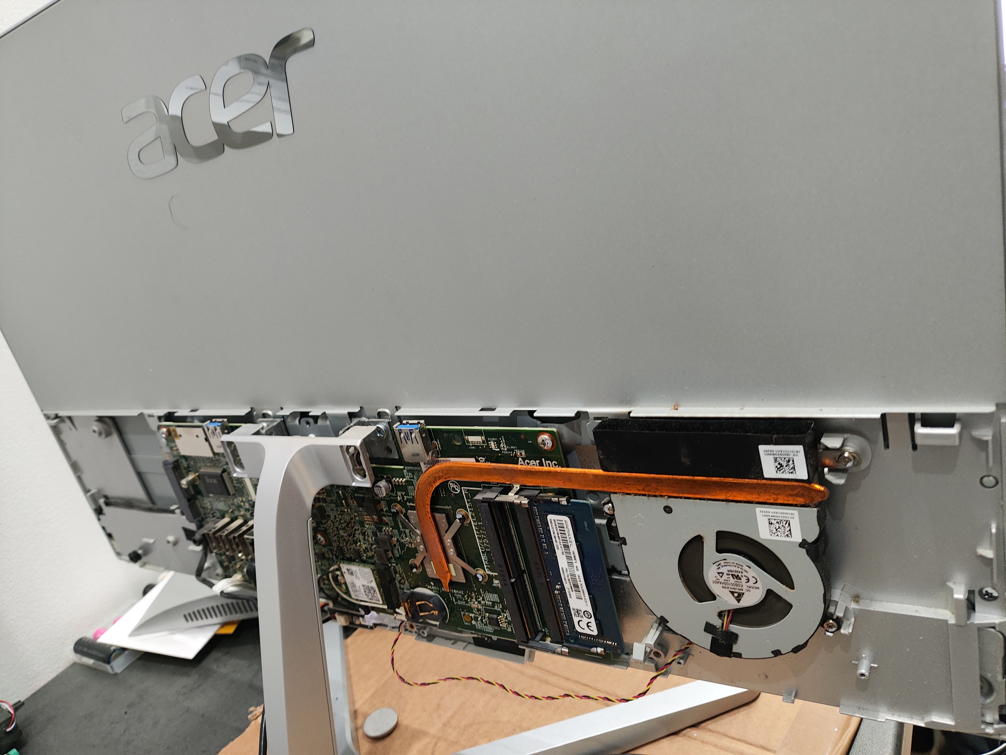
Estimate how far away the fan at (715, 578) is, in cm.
24.1
